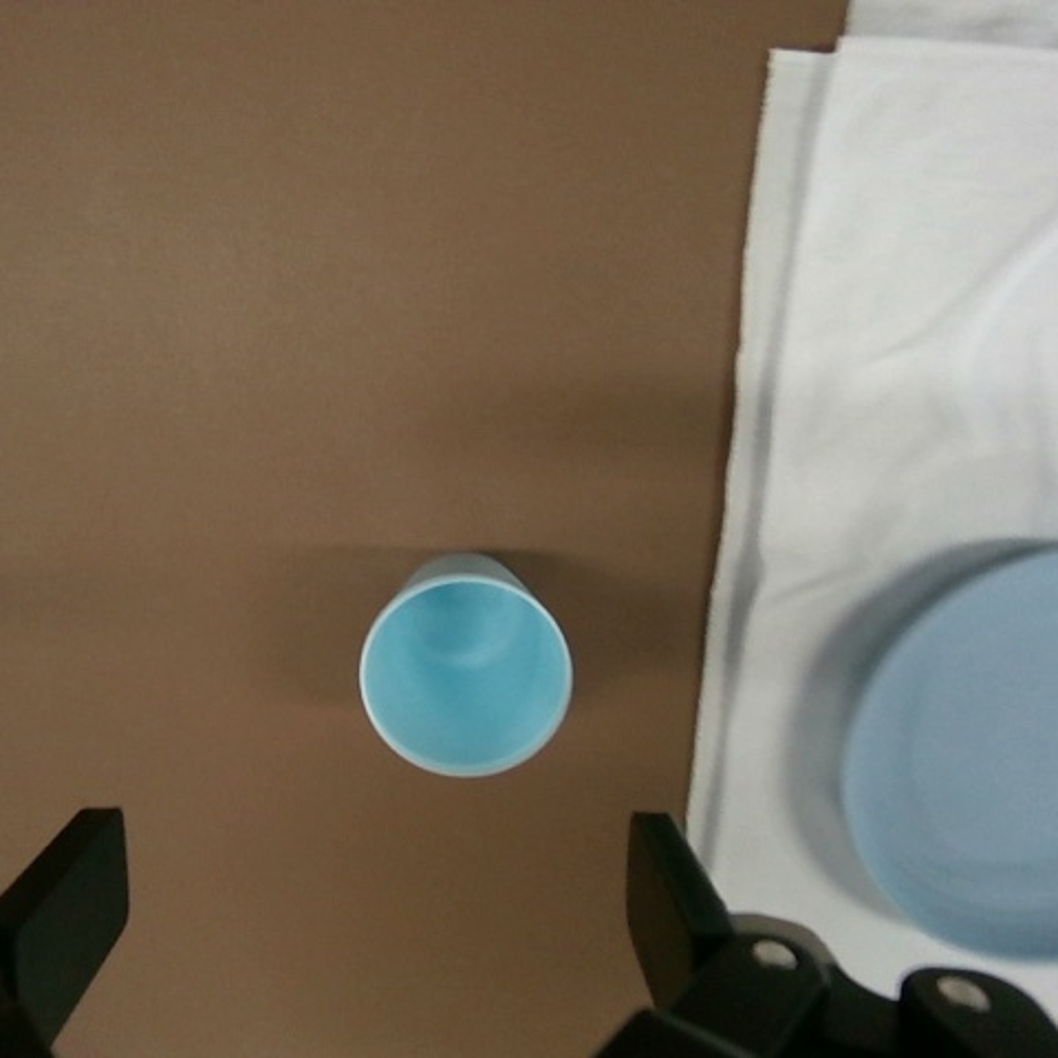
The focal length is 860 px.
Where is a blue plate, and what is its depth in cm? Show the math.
Location: (1010, 750)
Edge pixels: (984, 574), (984, 953)
Span in pixels = 953 - 574 = 379 px
Actual span ≈ 17.6 cm
Distance from the camera = focal length × actual span / span in pixels = 860 × 17.6 / 379 = 39.9 cm
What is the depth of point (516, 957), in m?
0.410
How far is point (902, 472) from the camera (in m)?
0.365
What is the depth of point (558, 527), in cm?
37.5
